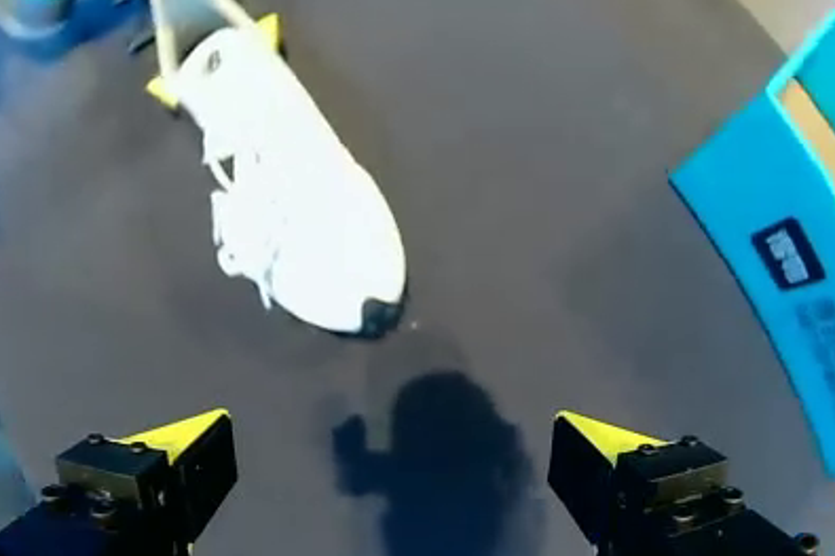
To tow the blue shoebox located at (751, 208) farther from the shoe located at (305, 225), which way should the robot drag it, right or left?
right
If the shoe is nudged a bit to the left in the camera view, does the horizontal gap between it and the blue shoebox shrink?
no
